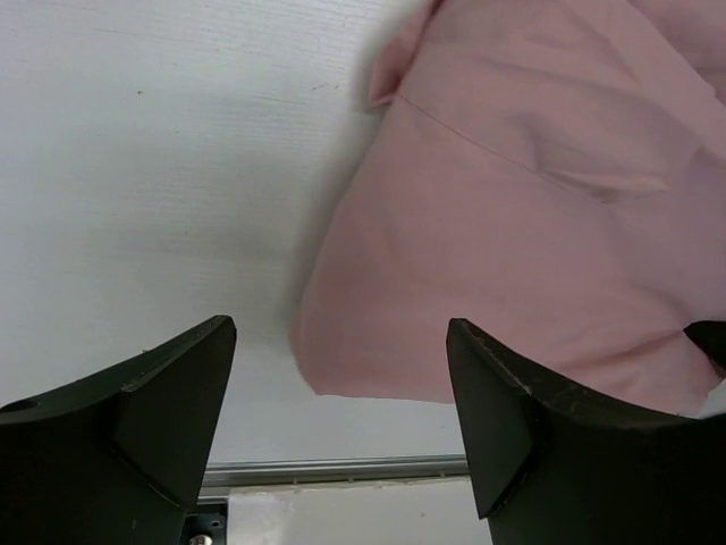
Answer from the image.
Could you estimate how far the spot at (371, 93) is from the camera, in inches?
10.2

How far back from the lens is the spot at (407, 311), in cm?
29.0

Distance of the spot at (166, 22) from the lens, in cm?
23.4

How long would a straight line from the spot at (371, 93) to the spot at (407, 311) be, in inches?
5.3

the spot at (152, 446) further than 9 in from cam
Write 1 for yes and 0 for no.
0

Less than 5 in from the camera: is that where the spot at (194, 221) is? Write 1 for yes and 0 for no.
0

